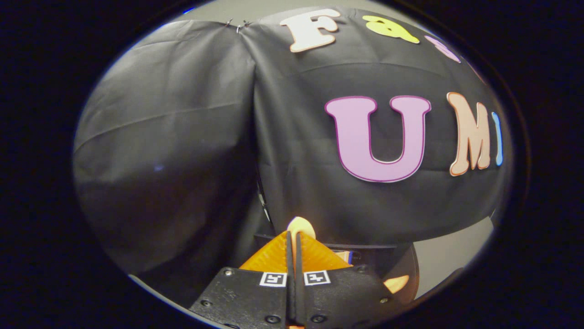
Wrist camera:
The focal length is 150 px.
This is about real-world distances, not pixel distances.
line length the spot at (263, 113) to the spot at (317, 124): 17.1 cm
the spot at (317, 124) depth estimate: 44.1 cm
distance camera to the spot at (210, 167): 31.9 cm
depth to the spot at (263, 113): 41.3 cm
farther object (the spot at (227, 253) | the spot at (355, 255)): the spot at (227, 253)
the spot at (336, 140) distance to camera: 44.0 cm
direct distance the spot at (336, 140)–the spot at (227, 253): 54.4 cm
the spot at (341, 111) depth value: 39.2 cm
